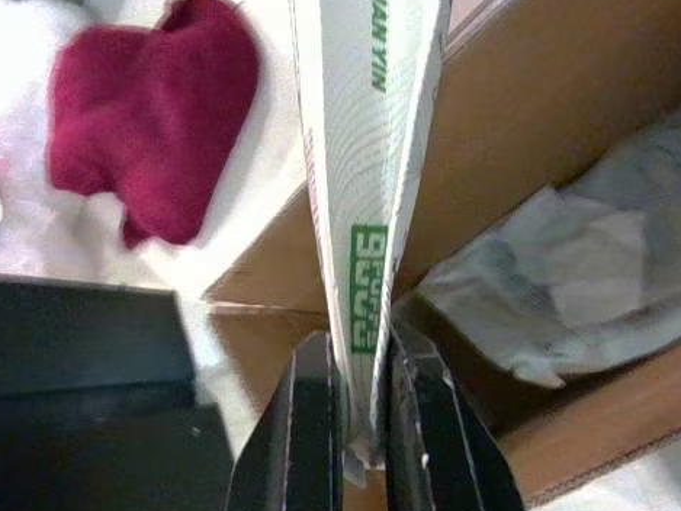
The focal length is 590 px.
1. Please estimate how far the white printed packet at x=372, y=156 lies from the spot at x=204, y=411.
805 millimeters
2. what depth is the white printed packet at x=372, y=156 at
77 millimeters
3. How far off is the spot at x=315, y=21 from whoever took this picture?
75 millimeters
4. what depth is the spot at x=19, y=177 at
852 millimeters
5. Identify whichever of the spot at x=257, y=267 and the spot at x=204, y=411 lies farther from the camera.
the spot at x=204, y=411
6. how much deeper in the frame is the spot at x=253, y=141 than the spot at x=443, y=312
339 millimeters
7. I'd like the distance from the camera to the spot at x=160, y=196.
836 millimeters
